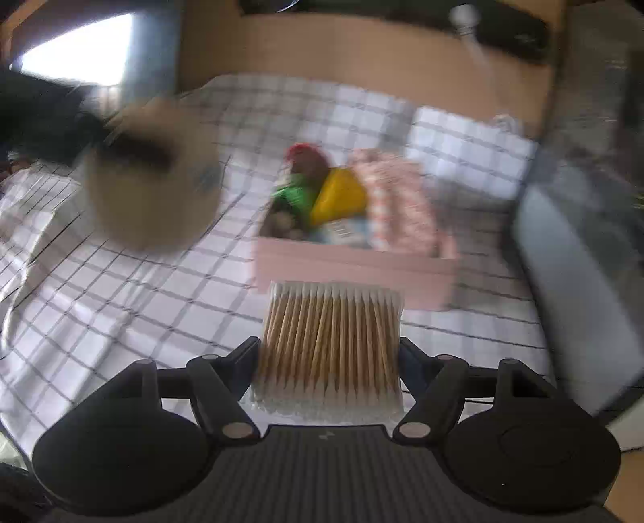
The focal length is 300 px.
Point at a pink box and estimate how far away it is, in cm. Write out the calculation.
Position in the image: (426, 280)
Opposite edges: (254, 274), (456, 270)
Span in the image = √((456 - 254)² + (274 - 270)²) = 202 px
Physical span ≈ 20.1 cm
Depth = focal length · physical span / span in the image = 300 · 20.1 / 202 = 29.9 cm
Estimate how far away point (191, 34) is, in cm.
39.8
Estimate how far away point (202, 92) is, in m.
0.474
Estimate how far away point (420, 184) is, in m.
0.334
